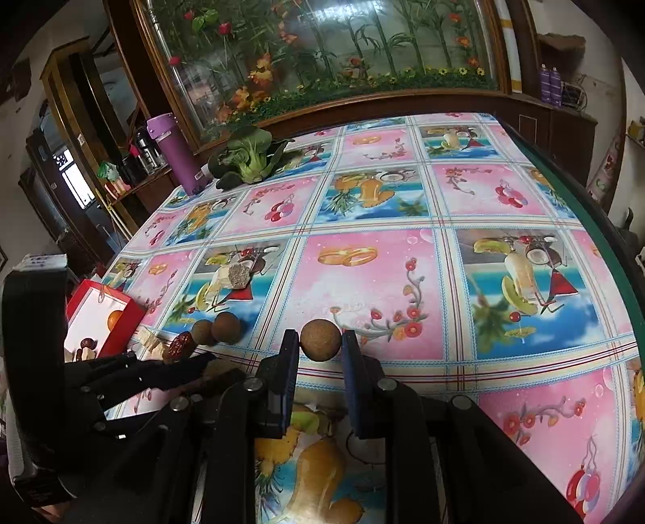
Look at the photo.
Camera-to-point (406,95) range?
34in
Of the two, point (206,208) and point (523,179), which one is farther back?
point (206,208)
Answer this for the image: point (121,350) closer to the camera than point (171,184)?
yes
